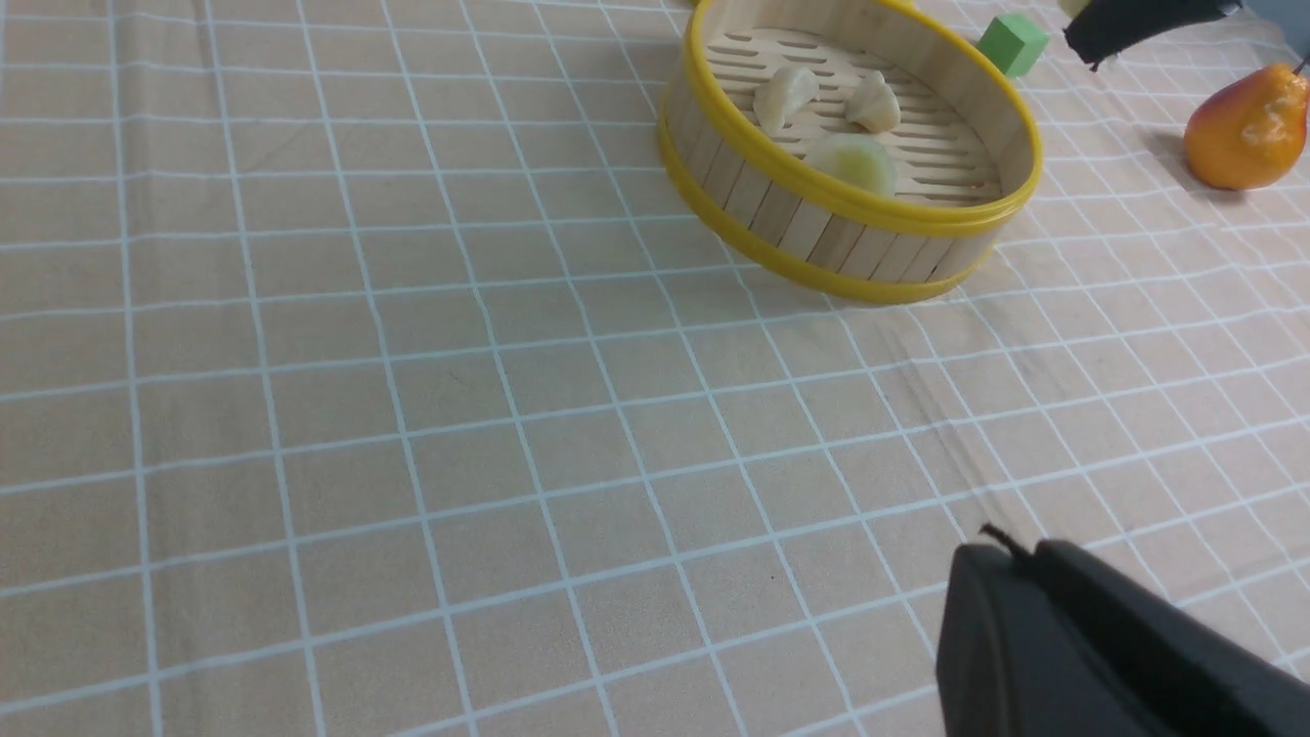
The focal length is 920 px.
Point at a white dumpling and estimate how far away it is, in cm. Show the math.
Location: (871, 105)
Edges: (857, 86), (886, 130)
Size in pixels = sqrt((886 - 857)**2 + (130 - 86)**2) = 53 px
True size ~ 3.3 cm
Distance = focal length * true size / size in pixels = 920 * 3.3 / 53 = 57.3 cm
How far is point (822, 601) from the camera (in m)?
0.407
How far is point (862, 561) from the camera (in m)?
0.427
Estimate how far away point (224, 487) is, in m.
0.356
